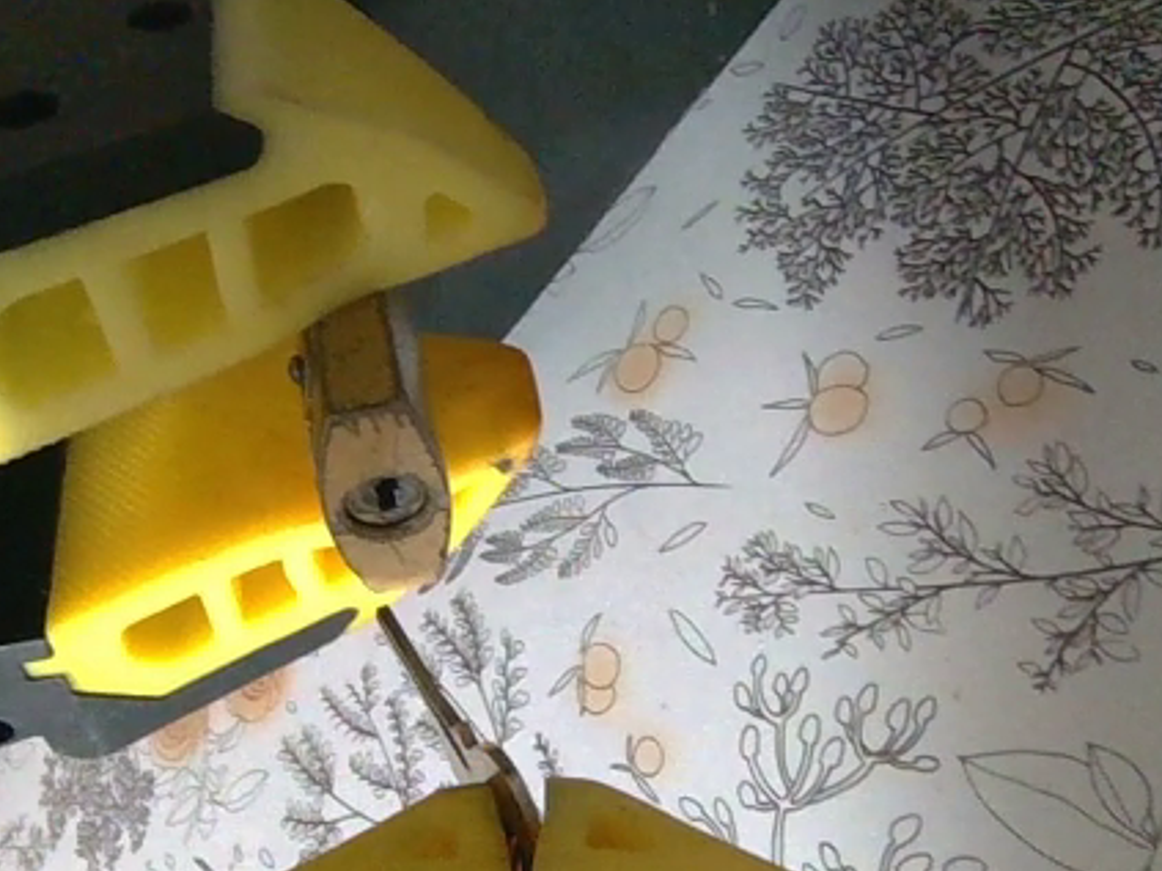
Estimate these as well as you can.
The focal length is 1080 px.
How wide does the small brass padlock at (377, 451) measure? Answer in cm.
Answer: It measures about 1.1 centimetres.
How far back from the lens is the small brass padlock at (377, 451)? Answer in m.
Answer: Roughly 0.099 metres from the viewpoint.
